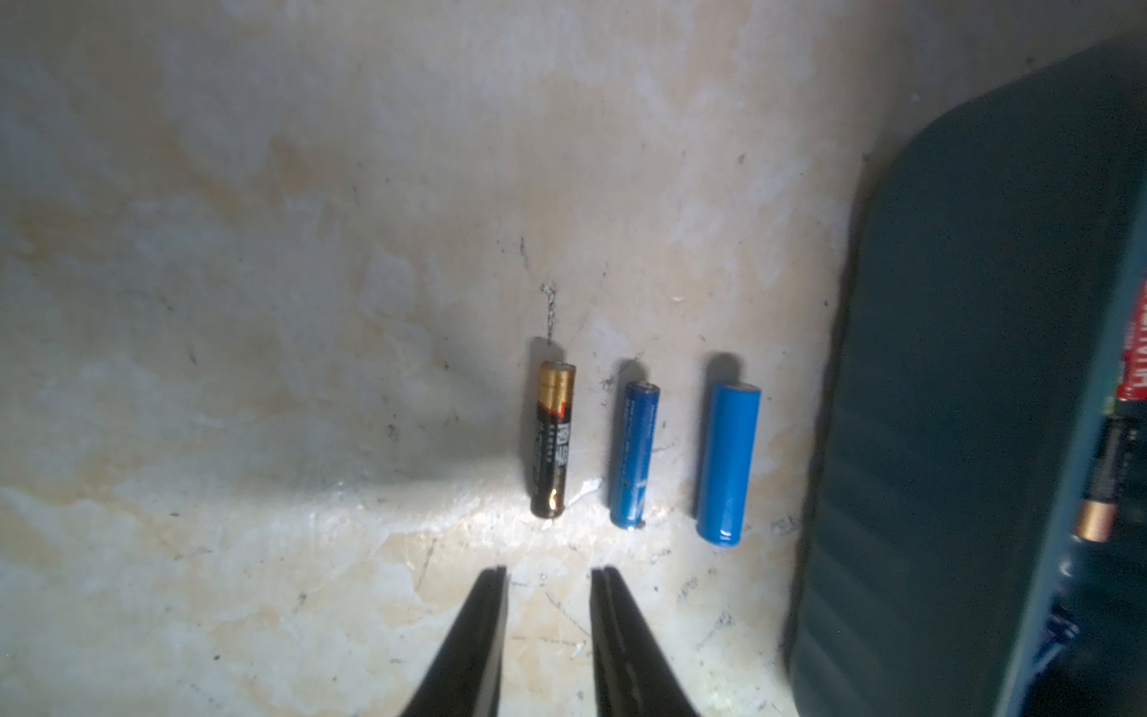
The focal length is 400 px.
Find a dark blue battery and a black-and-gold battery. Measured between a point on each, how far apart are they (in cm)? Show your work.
Dark blue battery: pixel (634, 457), depth ≈ 12.0 cm
Black-and-gold battery: pixel (553, 441), depth ≈ 11.4 cm
Gap in the image plane ≈ 2.5 cm
Depth gap = 12.0 − 11.4 = 0.6 cm
Total distance = √(gap in the image plane² + depth gap²) = √(2.5² + 0.6²) = 2.6 cm
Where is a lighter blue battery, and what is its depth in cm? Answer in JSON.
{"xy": [727, 462], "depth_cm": 12.4}
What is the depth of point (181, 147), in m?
0.093
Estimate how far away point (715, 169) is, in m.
0.118
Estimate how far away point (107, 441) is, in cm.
10.1
